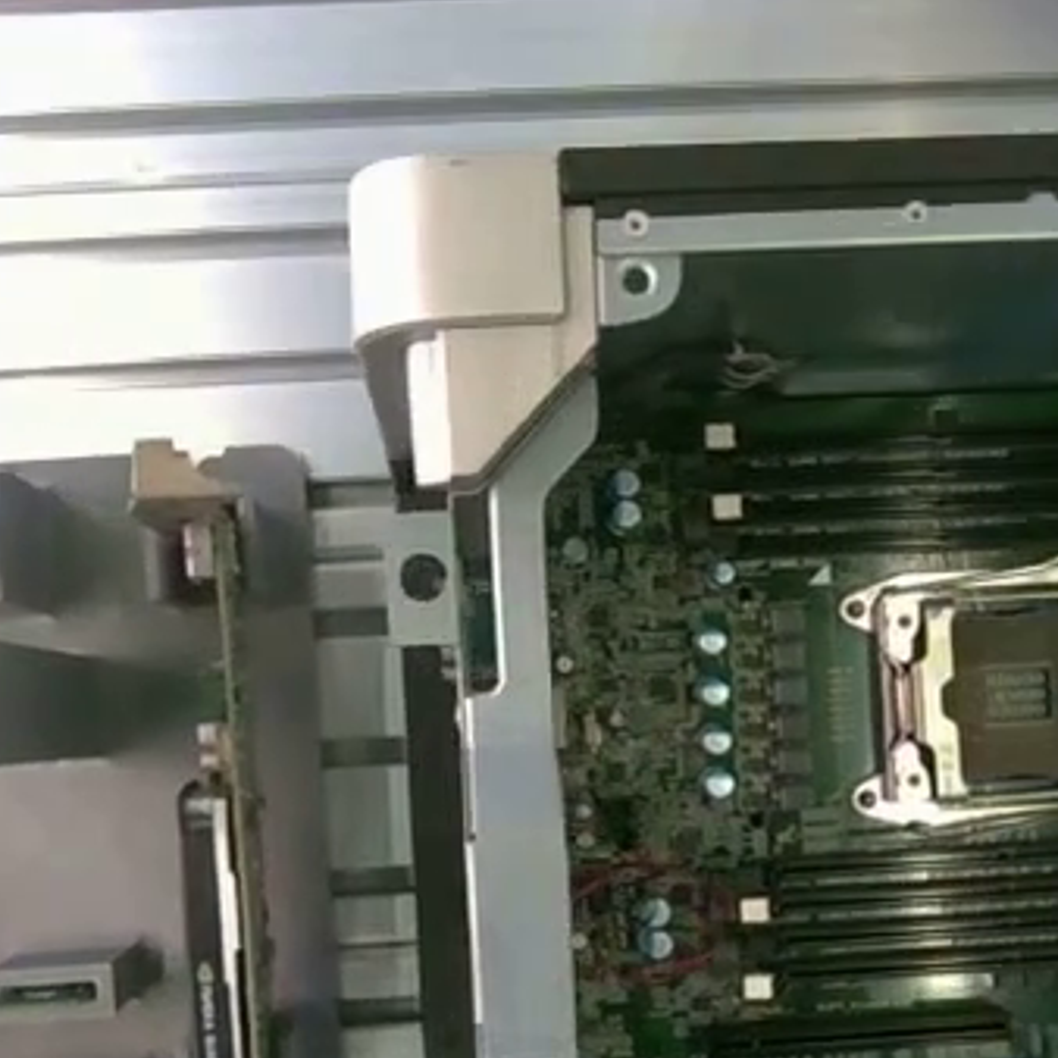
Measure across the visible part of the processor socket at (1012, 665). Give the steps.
True size ≈ 7.2 cm
Edges: (1006, 572), (1022, 816)
Apparent size = √((1022 − 1006)² + (816 − 572)²) = 245 px
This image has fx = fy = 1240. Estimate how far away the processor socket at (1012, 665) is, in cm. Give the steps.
Distance = focal length × true size ÷ apparent size = 1240 × 7.2 ÷ 245 = 36.4 cm
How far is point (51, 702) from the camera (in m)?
0.324
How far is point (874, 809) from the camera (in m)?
0.364
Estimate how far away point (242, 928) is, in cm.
29.9
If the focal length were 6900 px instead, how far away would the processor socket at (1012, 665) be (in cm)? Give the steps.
Distance = focal length × true size ÷ apparent size = 6900 × 7.2 ÷ 245 = 202.8 cm
